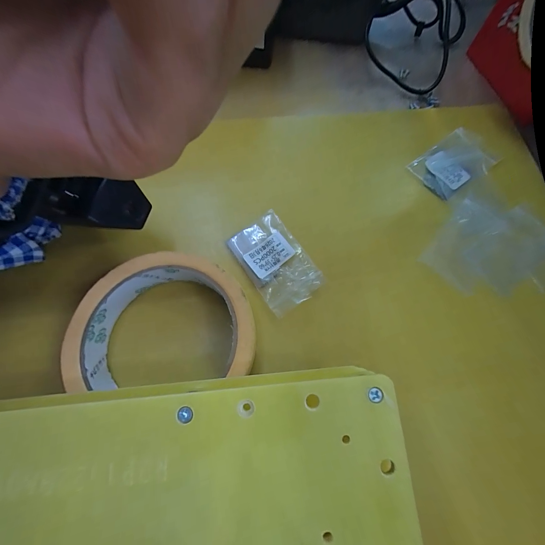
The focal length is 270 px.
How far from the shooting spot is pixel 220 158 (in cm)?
23.8

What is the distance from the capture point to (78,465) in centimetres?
9.1

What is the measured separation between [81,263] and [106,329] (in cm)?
5.5

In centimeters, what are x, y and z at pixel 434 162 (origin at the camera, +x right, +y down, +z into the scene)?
(12.1, -8.2, 20.0)

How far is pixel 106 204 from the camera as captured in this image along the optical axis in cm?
14.1

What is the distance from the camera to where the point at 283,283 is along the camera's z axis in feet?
0.559

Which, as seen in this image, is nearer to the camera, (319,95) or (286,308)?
(286,308)

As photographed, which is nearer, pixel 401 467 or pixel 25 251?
pixel 401 467

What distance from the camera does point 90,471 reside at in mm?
90

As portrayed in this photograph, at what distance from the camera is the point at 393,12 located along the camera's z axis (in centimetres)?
25.6

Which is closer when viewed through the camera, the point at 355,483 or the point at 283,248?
the point at 355,483

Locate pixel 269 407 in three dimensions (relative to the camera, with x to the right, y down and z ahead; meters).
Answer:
(-0.001, 0.048, 0.096)

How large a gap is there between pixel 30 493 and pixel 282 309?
0.126m

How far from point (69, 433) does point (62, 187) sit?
108mm

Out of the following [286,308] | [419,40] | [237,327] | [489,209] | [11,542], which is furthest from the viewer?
[419,40]

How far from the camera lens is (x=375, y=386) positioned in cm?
9.9

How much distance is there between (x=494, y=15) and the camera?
0.761 ft

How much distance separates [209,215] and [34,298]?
0.511 feet

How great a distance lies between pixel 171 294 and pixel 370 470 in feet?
0.453

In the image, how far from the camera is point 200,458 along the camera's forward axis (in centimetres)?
9.2

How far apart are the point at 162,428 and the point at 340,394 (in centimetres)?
6.5

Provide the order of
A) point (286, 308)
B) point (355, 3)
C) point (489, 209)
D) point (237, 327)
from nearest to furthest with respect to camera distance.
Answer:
1. point (237, 327)
2. point (286, 308)
3. point (489, 209)
4. point (355, 3)

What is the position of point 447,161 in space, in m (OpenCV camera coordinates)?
(0.131, -0.083, 0.201)
